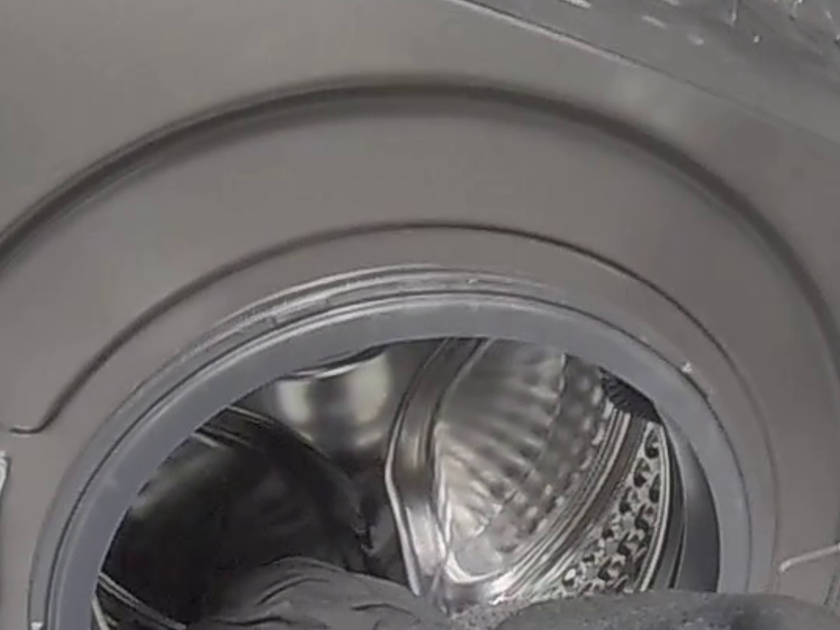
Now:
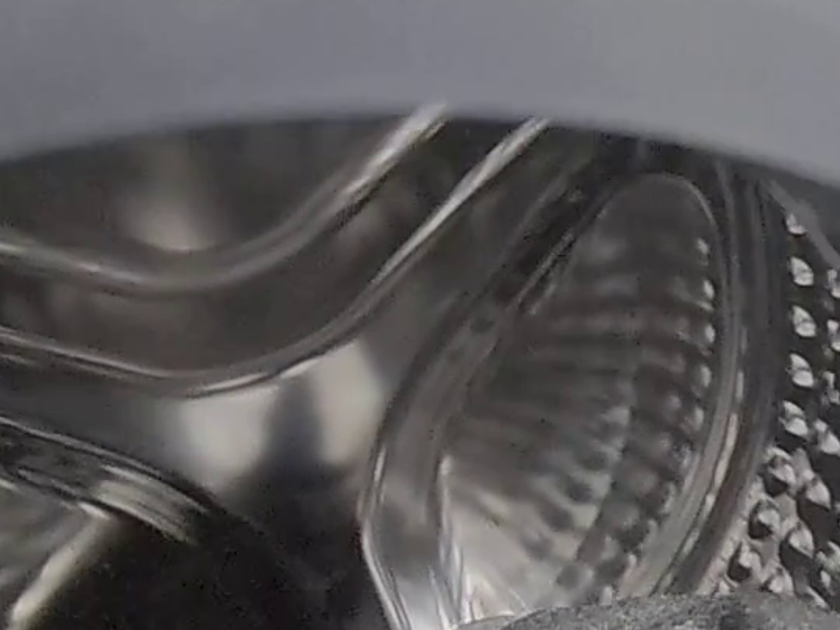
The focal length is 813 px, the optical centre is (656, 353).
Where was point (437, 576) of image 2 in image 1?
[430, 505]
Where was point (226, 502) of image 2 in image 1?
[300, 437]
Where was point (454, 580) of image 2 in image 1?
[441, 510]
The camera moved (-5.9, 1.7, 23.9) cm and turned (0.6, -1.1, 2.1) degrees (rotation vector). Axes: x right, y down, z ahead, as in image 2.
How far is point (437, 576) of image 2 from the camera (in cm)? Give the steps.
Same point in image 1: (430, 505)
Lens distortion: too large to triangulate
Depth by eye ≈ 35.4 cm
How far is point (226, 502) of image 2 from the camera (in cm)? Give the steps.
Same point in image 1: (300, 437)
Lens distortion: too large to triangulate
Depth by eye ≈ 30.9 cm
